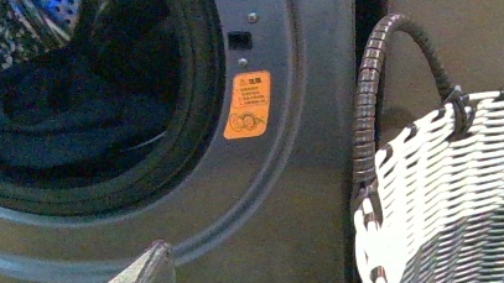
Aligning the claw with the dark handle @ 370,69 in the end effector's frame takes 2 centimetres right and 3 centimetres down.
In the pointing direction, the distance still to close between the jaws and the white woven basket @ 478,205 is 28 centimetres.
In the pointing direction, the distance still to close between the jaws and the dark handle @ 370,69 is 17 centimetres.
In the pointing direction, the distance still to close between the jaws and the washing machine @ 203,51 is 29 centimetres.
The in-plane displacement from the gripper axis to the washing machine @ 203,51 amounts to 10 centimetres left and 6 centimetres down.
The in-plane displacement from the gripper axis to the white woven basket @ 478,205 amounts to 13 centimetres right and 20 centimetres down.
